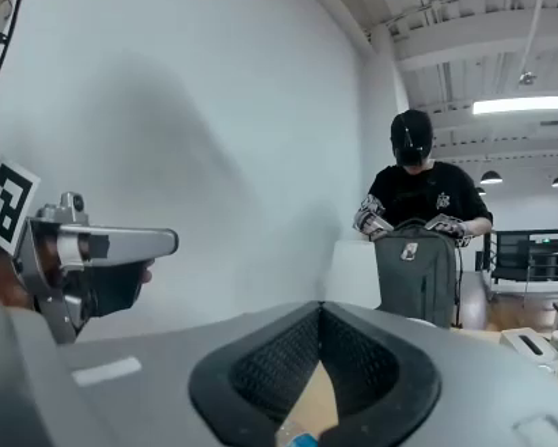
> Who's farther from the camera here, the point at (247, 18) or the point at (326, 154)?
point at (326, 154)
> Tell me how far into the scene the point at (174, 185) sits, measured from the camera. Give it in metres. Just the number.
0.488
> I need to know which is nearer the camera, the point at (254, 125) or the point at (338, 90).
point at (254, 125)
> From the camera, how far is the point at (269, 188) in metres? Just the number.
0.712
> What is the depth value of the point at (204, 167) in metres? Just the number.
0.542
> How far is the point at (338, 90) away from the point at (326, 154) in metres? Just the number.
0.487
